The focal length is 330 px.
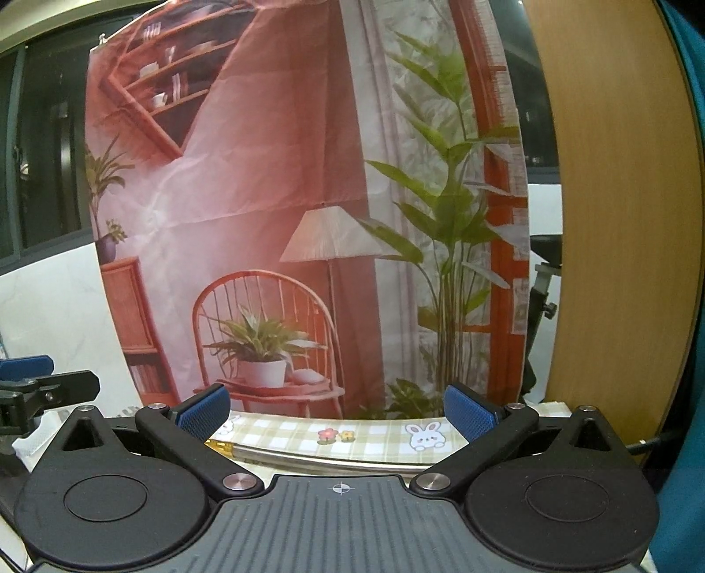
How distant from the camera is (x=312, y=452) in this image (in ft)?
1.993

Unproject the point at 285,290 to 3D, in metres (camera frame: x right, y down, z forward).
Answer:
(-0.131, -0.044, 0.808)

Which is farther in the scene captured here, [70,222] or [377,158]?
[70,222]

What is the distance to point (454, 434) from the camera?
1.947 ft

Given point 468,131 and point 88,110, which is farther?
point 88,110

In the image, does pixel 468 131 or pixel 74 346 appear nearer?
pixel 468 131

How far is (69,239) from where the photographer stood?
3.557 feet

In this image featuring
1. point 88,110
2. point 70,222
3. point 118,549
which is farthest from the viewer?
point 70,222

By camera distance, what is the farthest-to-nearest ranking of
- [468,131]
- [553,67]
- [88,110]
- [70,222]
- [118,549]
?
[70,222]
[88,110]
[468,131]
[553,67]
[118,549]

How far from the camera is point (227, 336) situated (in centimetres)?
87.1

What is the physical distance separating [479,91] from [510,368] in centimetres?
71.0

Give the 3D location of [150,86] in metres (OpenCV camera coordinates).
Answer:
(-0.533, -0.626, 0.662)

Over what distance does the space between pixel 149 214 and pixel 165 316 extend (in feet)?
0.982

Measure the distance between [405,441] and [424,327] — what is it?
30.0 cm

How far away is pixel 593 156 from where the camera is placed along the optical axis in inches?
16.38

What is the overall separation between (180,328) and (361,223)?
0.585m

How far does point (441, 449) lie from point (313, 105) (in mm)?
782

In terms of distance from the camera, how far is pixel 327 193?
722mm

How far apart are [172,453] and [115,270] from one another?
40.26 inches

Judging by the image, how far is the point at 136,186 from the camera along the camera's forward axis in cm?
75.9

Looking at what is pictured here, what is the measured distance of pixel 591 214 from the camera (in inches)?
18.12

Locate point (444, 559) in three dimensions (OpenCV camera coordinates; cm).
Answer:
(1.6, 3.9, 3.8)

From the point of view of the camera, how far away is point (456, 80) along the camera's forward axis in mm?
598
